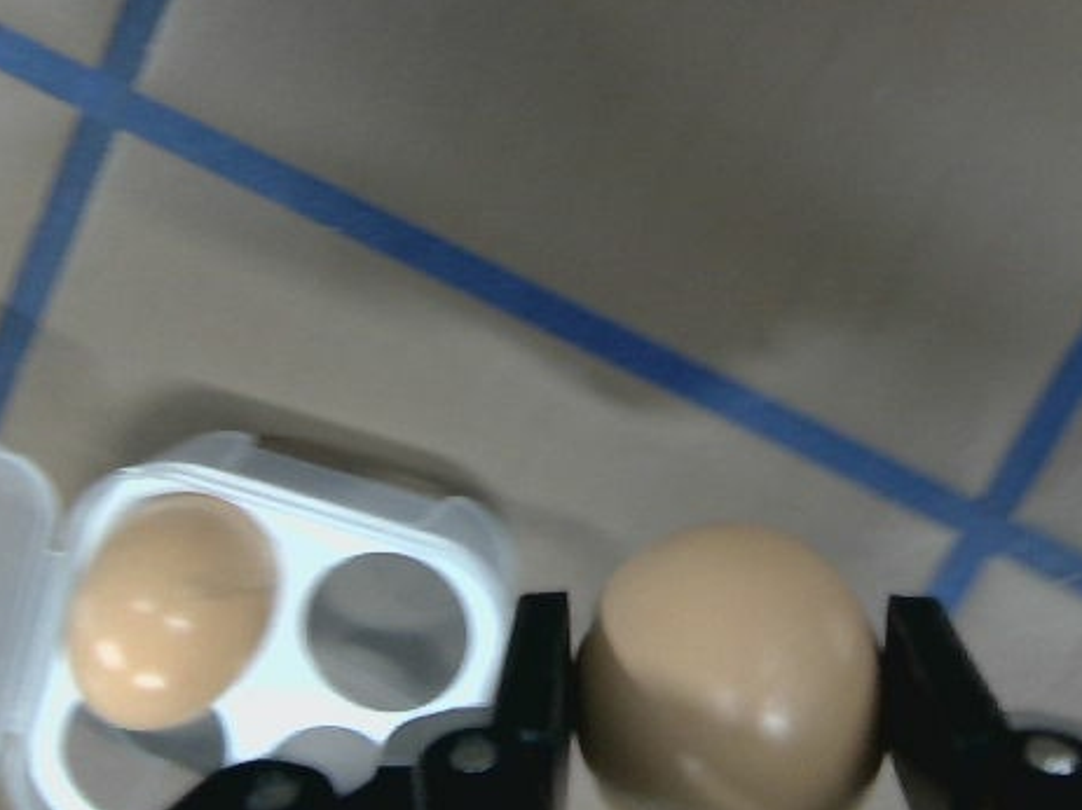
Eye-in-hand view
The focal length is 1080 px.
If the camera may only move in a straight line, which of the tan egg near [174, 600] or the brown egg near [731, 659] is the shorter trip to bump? The brown egg.
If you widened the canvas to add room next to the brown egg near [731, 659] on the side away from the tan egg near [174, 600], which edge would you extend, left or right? Right.
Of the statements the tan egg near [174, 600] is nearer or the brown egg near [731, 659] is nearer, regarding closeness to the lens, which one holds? The brown egg is nearer.
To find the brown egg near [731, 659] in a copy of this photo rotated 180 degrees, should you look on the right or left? Left.
